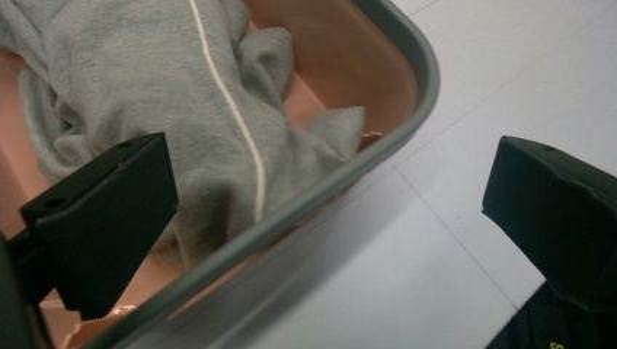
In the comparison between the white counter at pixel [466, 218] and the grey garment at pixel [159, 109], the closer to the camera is the grey garment.
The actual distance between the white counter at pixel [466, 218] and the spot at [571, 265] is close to 13.7 cm.
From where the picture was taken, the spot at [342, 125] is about 13.1 cm away.
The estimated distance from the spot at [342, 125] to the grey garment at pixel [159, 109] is 7.0 cm.
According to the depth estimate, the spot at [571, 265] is 6.6 cm from the camera.
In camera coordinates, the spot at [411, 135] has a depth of 11.5 cm.
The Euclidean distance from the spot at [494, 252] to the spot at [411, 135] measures 12.2 cm.
